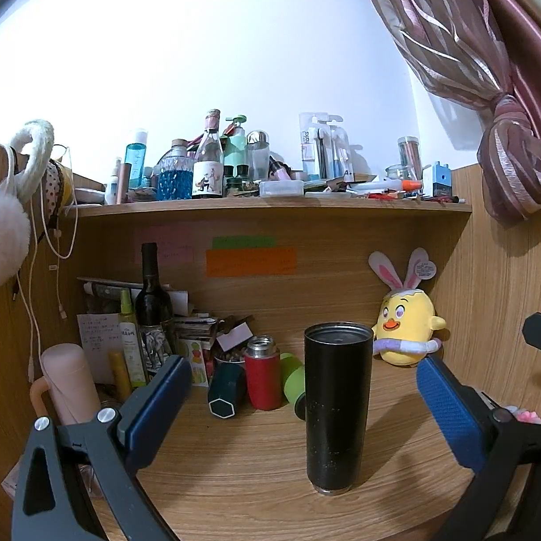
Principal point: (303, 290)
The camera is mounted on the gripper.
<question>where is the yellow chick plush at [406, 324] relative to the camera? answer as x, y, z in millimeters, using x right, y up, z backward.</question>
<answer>(221, -96, -557)</answer>
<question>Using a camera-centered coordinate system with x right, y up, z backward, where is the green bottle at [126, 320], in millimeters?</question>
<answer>(-324, -73, -412)</answer>
